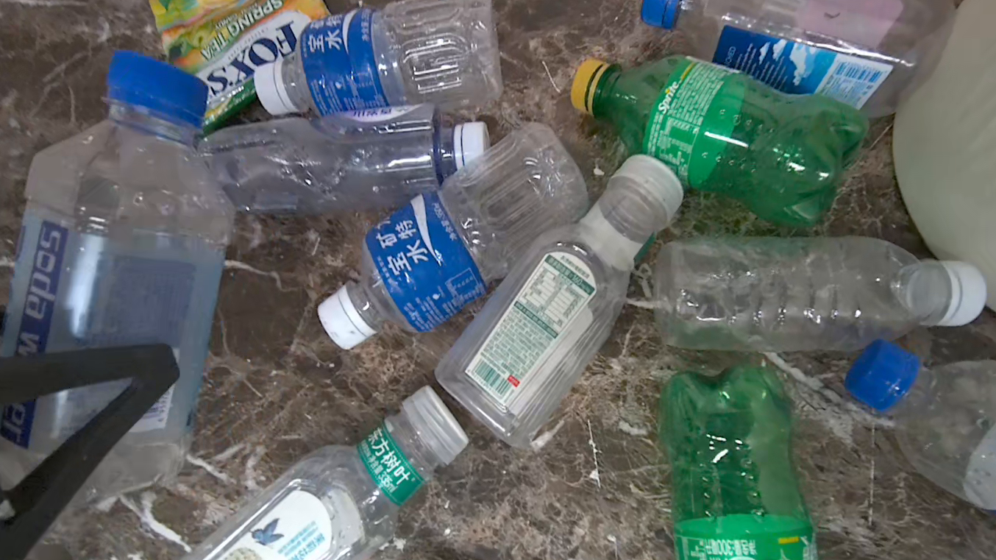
For someone opposite the camera, to bring the green bottle at pixel (x=766, y=147) closer to the blue cap at pixel (x=148, y=83), should I say move it to your right or left?
Answer: Right
Would the test x < width / 2 evaluate to true for the green bottle at pixel (x=766, y=147)?
Answer: No
The blue cap at pixel (x=148, y=83) would vanish from the frame earliest under a pan in which direction, right or left?
Answer: Right
